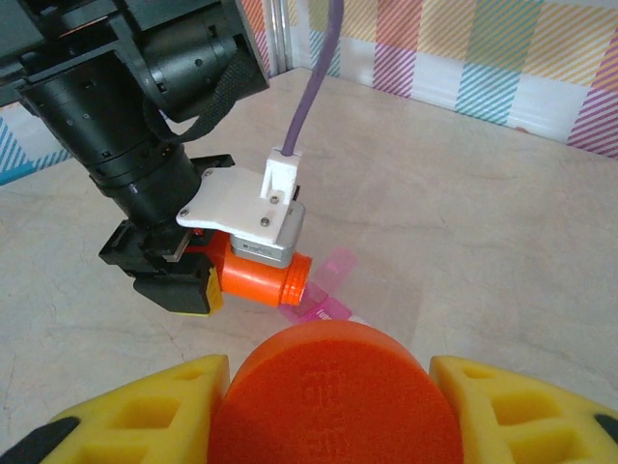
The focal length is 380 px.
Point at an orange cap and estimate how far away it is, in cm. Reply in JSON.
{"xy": [326, 391], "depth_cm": 7.0}
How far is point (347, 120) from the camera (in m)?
0.630
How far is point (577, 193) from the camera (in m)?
0.446
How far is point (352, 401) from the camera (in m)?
0.069
